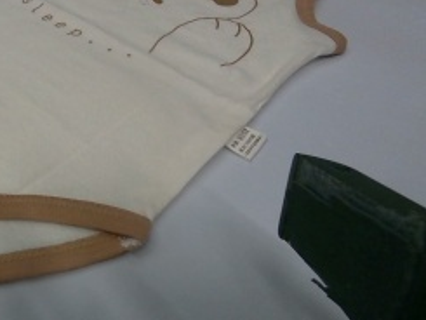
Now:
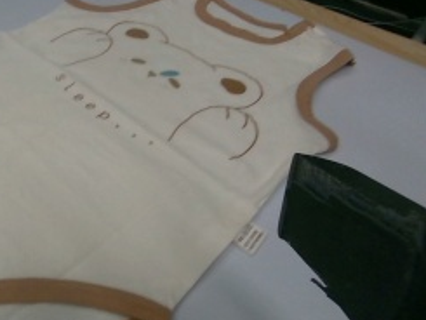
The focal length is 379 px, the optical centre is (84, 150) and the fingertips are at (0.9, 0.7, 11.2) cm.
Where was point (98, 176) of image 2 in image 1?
[66, 89]
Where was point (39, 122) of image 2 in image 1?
[1, 42]
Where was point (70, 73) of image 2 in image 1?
out of view
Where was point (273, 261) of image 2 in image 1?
[275, 164]
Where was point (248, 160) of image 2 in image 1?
[242, 66]
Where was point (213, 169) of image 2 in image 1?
[201, 77]
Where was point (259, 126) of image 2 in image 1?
[254, 33]
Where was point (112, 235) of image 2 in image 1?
[80, 147]
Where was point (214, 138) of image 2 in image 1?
[202, 47]
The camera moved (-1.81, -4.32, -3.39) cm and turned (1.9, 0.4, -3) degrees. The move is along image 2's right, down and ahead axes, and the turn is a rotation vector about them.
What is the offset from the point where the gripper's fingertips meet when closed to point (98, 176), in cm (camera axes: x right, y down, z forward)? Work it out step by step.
Same point in image 1: (66, 89)
Lens distortion: small
Without the rotation = (66, 89) rotated by (-1.9, -0.4, 3) degrees = (66, 101)
Parallax in y = 101 - 176 = -75 px
Pixels from centre = 101 - 150 = -49 px
Depth = (focal length × move down - pixels from centre × move ahead) / parallax = (379 × (-4.32) - (-49) × (-3.39)) / (-75) = (-1637.28 - 166.11) / (-75) = -1803.39 / (-75) = 24.0 cm
Right of the camera = (x - centre x) × depth / focal length = (98 - 84) × 24.0 / 379 = 0.9 cm
Down from the camera = (y - centre y) × depth / focal length = (176 - 150) × 24.0 / 379 = 1.6 cm
From the fingertips = (right, down, depth) - fingertips = (0.9, 1.6, 24.0) - (0.9, 0.7, 11.2) = (0.0, 0.9, 12.8) cm
Would the fingertips close on that exact spot? no
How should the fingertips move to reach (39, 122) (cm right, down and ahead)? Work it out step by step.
Same point in image 1: (1, 42)
Lens distortion: small
Without the rotation = (1, 42) rotated by (-1.9, -0.4, 3) degrees = (4, 51)
Parallax in y = 51 - 122 = -71 px
Pixels from centre = 51 - 150 = -99 px
Depth = (focal length × move down - pixels from centre × move ahead) / parallax = (379 × (-4.32) - (-99) × (-3.39)) / (-71) = (-1637.28 - 335.61) / (-71) = -1972.89 / (-71) = 27.8 cm
Right of the camera = (x - centre x) × depth / focal length = (39 - 84) × 27.8 / 379 = -3.3 cm
Down from the camera = (y - centre y) × depth / focal length = (122 - 150) × 27.8 / 379 = -2.1 cm
From the fingertips = (right, down, depth) - fingertips = (-3.3, -2.1, 27.8) - (0.9, 0.7, 11.2) = (-4.2, -2.8, 16.6) cm
Would the fingertips close on that exact spot? no
